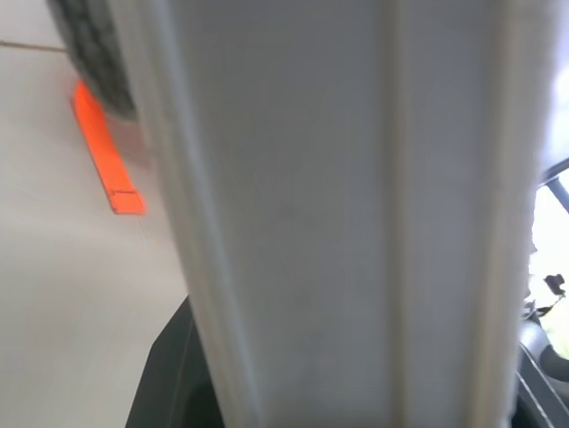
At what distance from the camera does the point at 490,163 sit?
0.048 m

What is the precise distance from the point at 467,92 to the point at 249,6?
25 millimetres

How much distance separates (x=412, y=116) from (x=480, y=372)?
0.133ft

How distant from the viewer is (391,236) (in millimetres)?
51

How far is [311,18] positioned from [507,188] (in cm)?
3.0

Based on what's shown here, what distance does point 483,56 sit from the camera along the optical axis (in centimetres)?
4.5

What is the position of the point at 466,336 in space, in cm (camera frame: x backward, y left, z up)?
(-5.8, -2.6, -1.8)

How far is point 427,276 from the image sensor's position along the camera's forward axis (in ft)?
0.179

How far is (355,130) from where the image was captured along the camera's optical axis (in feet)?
0.154

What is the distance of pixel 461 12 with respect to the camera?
0.141 ft

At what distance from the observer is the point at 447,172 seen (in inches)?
1.90

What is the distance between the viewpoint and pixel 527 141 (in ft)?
0.158

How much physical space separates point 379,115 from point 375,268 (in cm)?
2.0

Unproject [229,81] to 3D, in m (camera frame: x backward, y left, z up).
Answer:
(-0.045, 0.006, 0.015)

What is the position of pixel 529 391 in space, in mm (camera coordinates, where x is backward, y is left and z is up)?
(-64, -39, -28)

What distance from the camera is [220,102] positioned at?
46 mm

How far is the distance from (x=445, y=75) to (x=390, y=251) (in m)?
0.022
